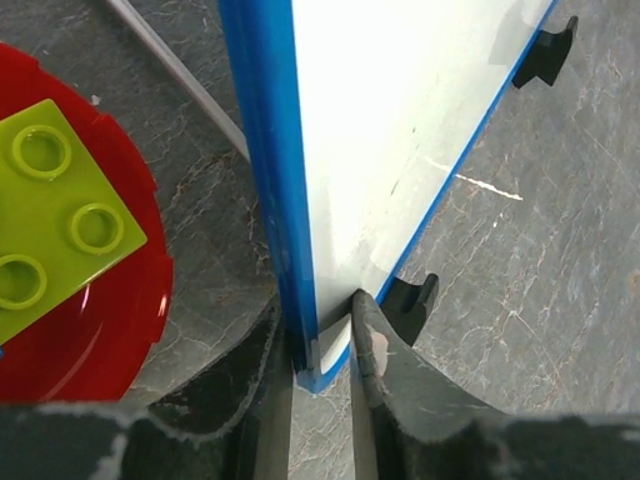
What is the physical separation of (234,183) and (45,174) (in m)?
0.084

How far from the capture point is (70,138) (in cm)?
9.8

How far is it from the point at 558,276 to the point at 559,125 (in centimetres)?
8.5

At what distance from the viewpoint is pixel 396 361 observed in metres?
0.095

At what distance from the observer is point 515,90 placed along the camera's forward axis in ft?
0.904

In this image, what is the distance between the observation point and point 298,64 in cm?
6.9

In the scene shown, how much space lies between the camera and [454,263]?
239 mm

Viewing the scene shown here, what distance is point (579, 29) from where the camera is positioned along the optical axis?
321mm

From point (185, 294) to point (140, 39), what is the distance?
0.249ft

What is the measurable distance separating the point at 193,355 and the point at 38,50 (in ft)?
0.308

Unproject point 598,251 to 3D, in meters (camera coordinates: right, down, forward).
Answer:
(0.167, 0.007, 0.321)

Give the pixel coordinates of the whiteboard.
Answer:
(390, 124)

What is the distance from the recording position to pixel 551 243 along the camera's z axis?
0.290 meters

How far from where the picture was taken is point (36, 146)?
0.095m

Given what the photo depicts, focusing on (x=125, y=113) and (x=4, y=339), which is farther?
(x=125, y=113)

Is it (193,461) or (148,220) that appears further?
(148,220)

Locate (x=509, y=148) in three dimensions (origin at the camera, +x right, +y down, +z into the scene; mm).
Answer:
(95, -46, 270)

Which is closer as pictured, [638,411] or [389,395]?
[389,395]
